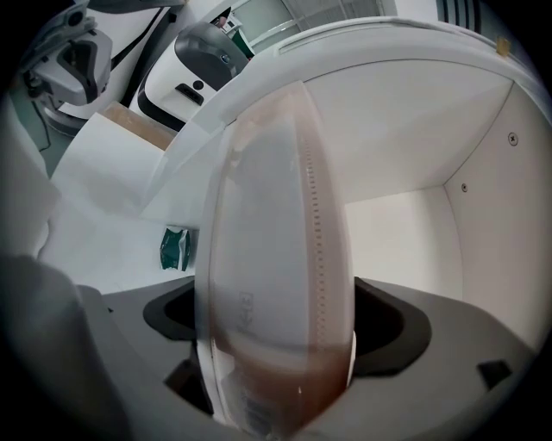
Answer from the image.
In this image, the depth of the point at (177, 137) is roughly 32.4 centimeters.
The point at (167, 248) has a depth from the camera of 36.2 centimeters.
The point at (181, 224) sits 37.8 centimeters from the camera.
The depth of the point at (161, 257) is 34.8 centimeters.
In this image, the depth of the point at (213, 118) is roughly 29.6 centimeters.
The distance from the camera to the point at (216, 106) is 26.2 centimeters.
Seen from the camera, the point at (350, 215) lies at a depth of 22.8 centimeters.
